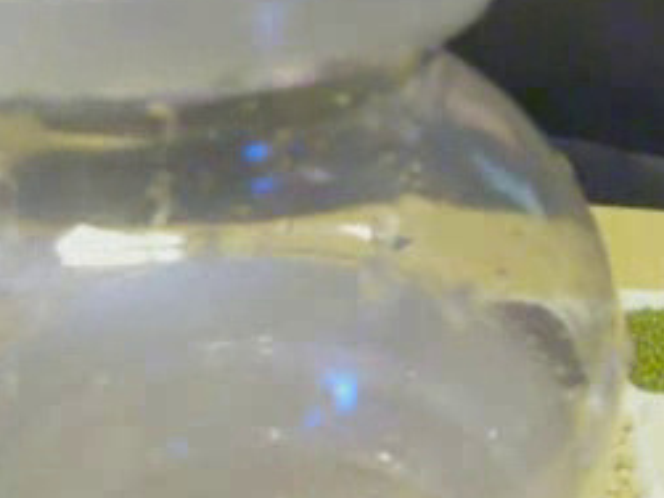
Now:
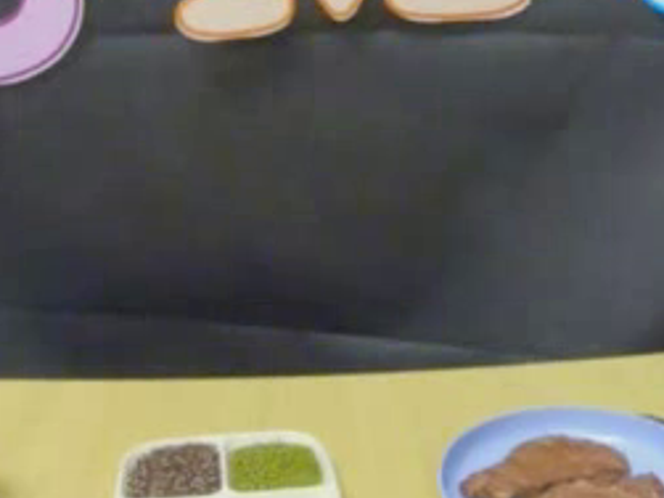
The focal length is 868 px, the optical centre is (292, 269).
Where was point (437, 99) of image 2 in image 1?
out of view
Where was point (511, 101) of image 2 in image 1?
out of view
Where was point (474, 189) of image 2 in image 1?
out of view
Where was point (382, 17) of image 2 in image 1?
out of view
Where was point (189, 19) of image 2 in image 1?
out of view
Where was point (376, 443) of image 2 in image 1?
out of view
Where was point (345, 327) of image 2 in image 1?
out of view
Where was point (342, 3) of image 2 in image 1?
out of view
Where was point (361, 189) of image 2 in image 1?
out of view
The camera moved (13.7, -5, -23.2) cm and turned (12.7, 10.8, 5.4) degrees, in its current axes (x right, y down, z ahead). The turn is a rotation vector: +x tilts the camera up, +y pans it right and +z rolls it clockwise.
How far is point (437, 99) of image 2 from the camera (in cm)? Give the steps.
In image 1: out of view, so can't triangulate
Depth ≈ 85.6 cm
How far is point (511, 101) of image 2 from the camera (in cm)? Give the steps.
In image 1: out of view, so can't triangulate
Depth ≈ 84.7 cm
